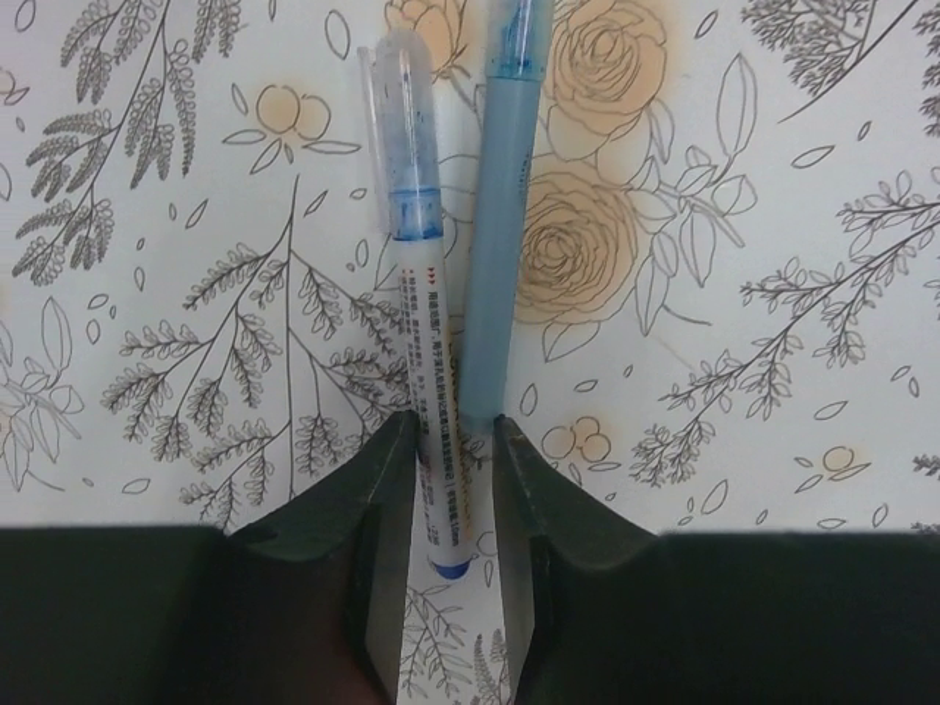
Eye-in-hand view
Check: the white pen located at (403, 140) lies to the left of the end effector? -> Yep
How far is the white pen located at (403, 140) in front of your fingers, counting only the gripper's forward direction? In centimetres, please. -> About 3.7 cm along the axis.
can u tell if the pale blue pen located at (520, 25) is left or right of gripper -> right
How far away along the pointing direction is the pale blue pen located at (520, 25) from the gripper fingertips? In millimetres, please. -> 49 mm from the fingertips.
